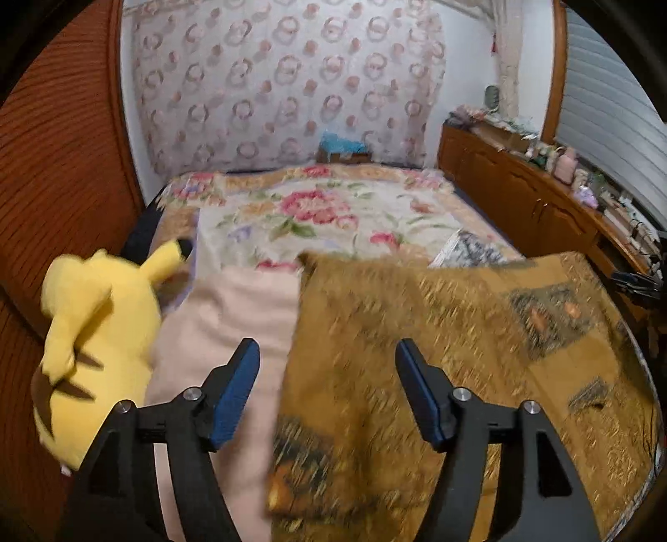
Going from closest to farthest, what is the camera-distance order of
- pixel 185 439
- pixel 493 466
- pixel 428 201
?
pixel 185 439, pixel 493 466, pixel 428 201

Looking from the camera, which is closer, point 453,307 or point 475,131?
point 453,307

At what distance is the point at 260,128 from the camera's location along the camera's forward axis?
1.47 metres

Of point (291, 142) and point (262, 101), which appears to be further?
point (291, 142)

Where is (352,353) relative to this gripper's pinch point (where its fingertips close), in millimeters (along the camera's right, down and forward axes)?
(16, 10, 25)

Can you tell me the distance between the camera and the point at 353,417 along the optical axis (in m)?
0.13

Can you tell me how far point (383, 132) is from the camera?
1619mm

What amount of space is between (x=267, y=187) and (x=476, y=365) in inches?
38.84

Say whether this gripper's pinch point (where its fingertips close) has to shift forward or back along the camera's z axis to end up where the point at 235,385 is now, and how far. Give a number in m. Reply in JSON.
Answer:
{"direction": "back", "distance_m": 0.047}

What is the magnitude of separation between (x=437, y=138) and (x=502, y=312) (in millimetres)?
2037

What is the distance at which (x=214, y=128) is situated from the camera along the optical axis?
1378 millimetres

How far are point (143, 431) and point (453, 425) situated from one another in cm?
9.5

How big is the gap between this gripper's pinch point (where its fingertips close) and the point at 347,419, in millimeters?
42

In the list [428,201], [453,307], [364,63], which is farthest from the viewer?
[364,63]

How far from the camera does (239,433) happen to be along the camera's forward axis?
124mm

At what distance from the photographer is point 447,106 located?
1.52 metres

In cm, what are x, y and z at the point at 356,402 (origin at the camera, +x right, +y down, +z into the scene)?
(1.6, 6.9, 13.6)

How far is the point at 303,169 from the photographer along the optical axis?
3.662 feet

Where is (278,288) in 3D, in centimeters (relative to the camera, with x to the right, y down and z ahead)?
(-3.5, 0.5, 18.2)

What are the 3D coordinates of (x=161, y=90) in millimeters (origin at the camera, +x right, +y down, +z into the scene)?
(-1080, -1242, 1066)

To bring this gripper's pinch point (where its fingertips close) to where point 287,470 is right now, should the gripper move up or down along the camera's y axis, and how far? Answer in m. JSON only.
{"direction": "down", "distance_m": 0.050}

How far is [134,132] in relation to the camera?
3.845 feet

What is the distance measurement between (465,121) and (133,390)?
7.068ft

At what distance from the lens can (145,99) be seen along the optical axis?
1.06m

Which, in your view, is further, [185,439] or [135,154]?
[135,154]

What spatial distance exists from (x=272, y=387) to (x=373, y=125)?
1.89m

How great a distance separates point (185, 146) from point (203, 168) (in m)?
0.22
